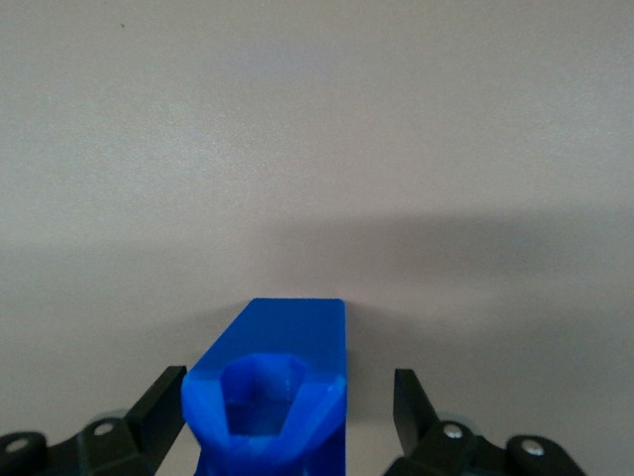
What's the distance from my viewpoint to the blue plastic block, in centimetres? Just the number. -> 11.6
